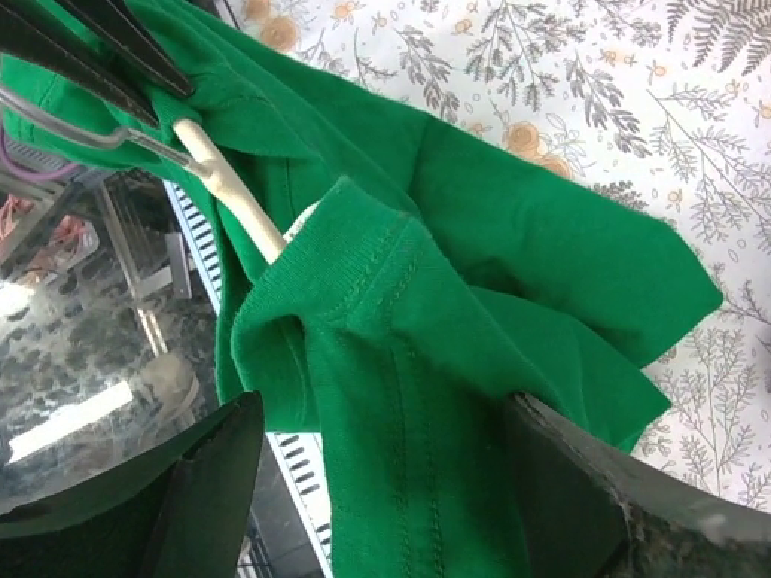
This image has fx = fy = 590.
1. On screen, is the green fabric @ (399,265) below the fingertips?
nope
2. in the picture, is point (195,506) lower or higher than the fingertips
lower
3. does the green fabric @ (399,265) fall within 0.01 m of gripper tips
nope
